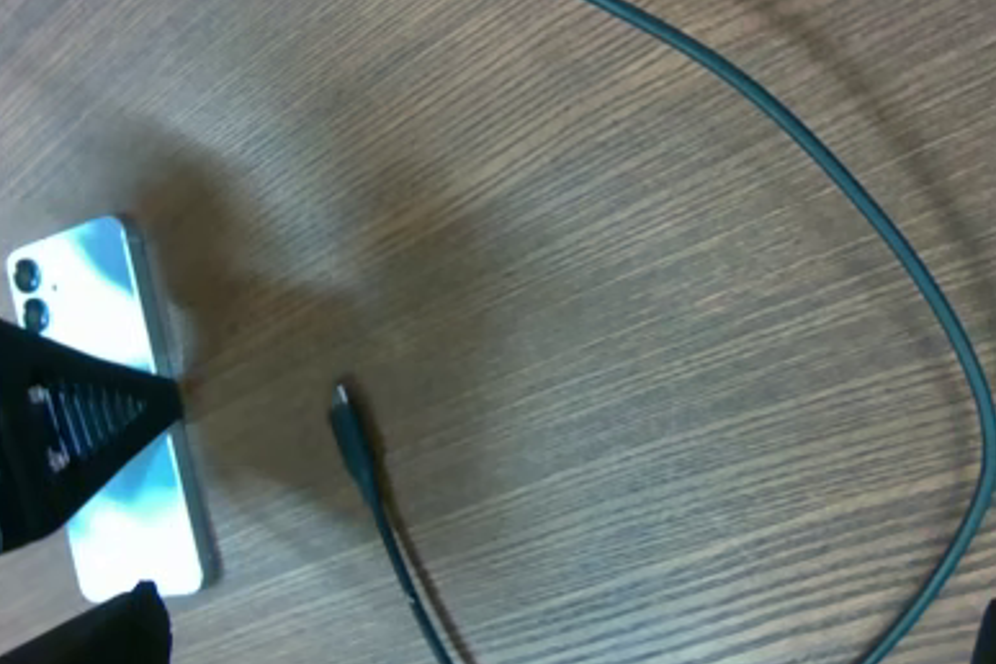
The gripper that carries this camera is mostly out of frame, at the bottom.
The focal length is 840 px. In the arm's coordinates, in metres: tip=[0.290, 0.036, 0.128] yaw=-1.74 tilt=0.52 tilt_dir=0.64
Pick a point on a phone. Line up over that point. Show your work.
Phone: at (78, 276)
Going straight down, the gripper lands at: (772, 422)
Gap right in the picture ≈ -0.266 m
Gap up in the picture ≈ 0.037 m
Picture right, in the arm's axes = (cos(yaw), sin(yaw)) = (cos(-1.74), sin(-1.74)) = (-0.168, -0.986)
Picture up, in the arm's axes = (-sin(yaw), cos(yaw)) = (0.986, -0.168)
Move = gap right × picture right + gap up × picture up = -0.266 × (-0.168, -0.986) + 0.037 × (0.986, -0.168) = (0.081, 0.256) m
Goal = tip + move = (0.290, 0.036) + (0.081, 0.256) = (0.371, 0.292) m
Distance to move = √(0.081² + 0.256²) = 0.269 m
Lined up to begin with (within 0.02 m)? 0.269 ≥ 0.02, so no
